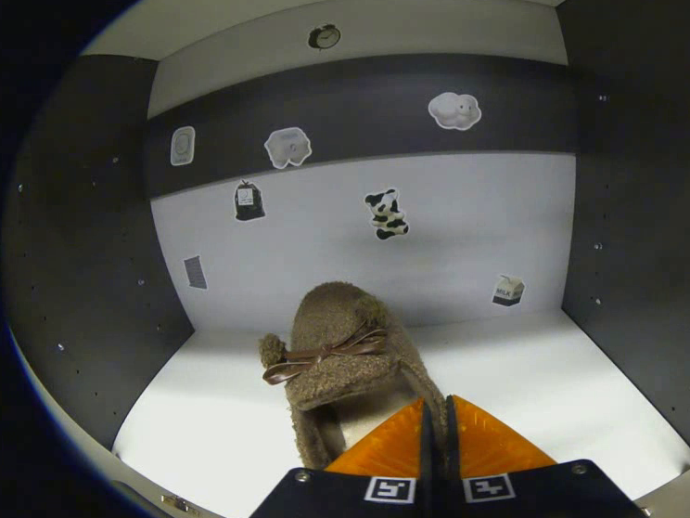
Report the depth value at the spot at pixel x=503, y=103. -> Around 22.5 cm.
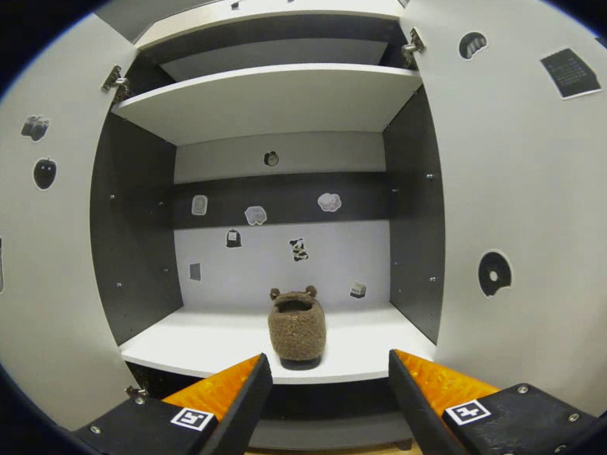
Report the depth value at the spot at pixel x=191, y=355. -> Around 31.2 cm.
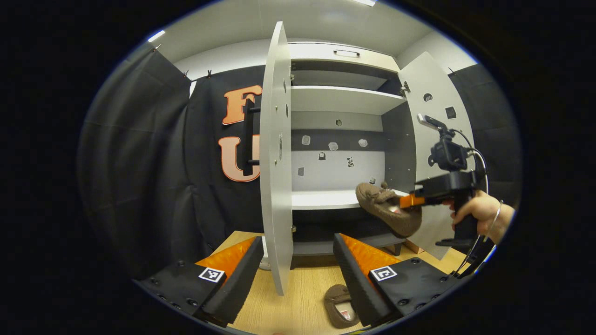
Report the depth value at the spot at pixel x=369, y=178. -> Around 73.3 cm.
